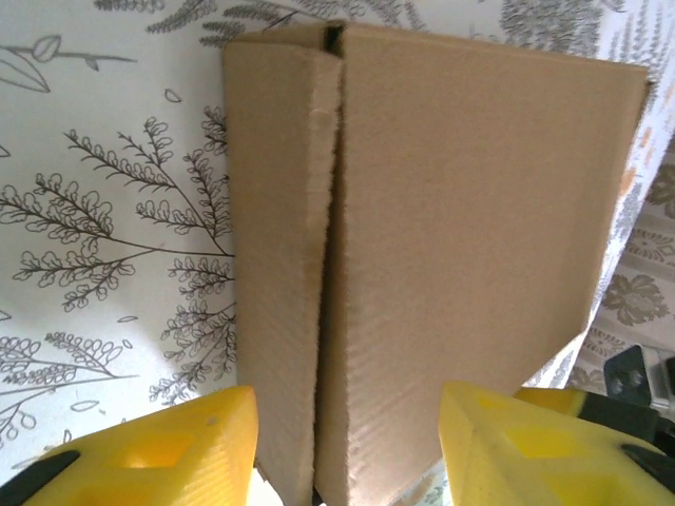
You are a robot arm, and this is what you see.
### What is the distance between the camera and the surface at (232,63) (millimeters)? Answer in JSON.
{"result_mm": 99}

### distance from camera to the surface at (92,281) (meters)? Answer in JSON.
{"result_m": 0.103}

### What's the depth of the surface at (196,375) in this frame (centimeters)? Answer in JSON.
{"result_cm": 13.5}

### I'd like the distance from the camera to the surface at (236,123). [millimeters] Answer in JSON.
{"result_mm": 104}

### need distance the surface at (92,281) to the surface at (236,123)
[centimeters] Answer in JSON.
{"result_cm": 5.4}

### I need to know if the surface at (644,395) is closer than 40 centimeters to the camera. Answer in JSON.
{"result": true}

